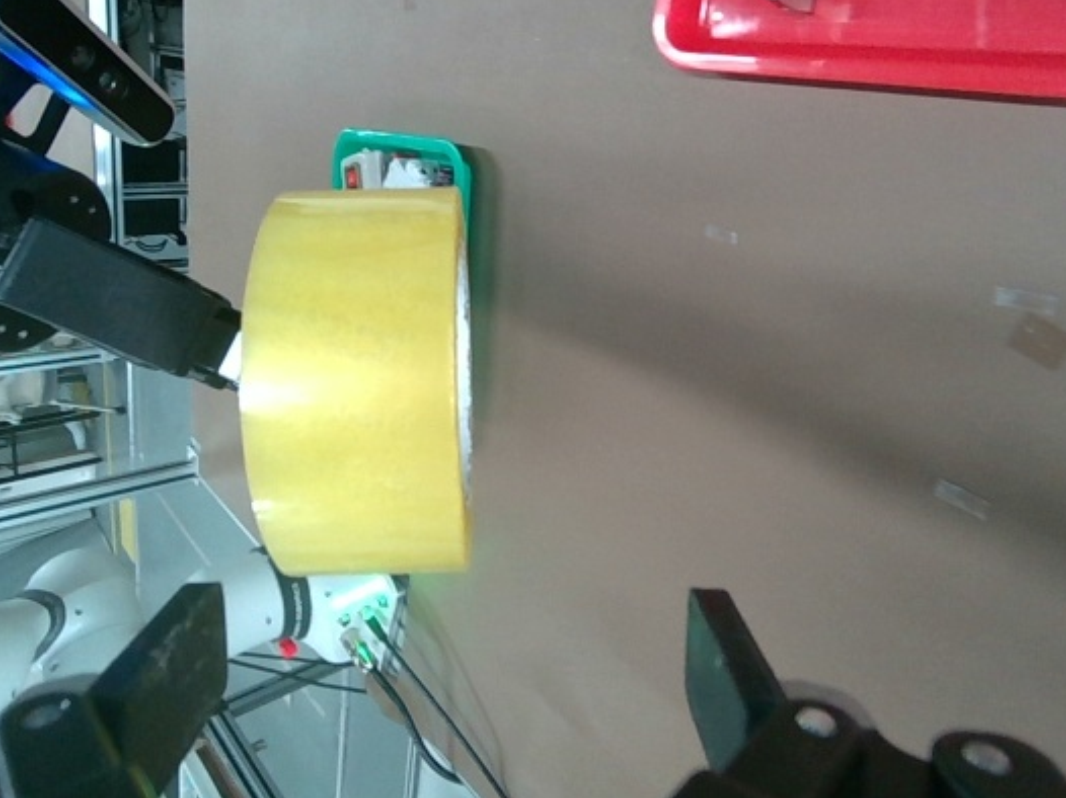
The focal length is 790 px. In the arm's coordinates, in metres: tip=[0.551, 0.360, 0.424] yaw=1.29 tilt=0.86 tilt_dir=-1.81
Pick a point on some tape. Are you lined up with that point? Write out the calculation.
Tape: at (355, 377)
Spot straight below the gripper: (1060, 339)
Offset right in the picture ≈ -0.121 m
Offset up in the picture ≈ 0.021 m (as if seen from straight overhead; perspective puts the point's pixel below the landing spot)
Picture right, in the arm's axes = (cos(yaw), sin(yaw)) = (cos(1.29), sin(1.29)) = (0.277, 0.961)
Picture up, in the arm's axes = (-sin(yaw), cos(yaw)) = (-0.961, 0.277)
Move = offset right · picture right + offset up · picture up = -0.121 · (0.277, 0.961) + 0.021 · (-0.961, 0.277) = (-0.054, -0.110) m
New position = tip + move = (0.551, 0.360) + (-0.054, -0.110) = (0.497, 0.250) m
Length of the move = √((-0.054)² + (-0.110)²) = 0.123 m
Lined up (within 0.02 m)? 0.123 ≥ 0.02, so no
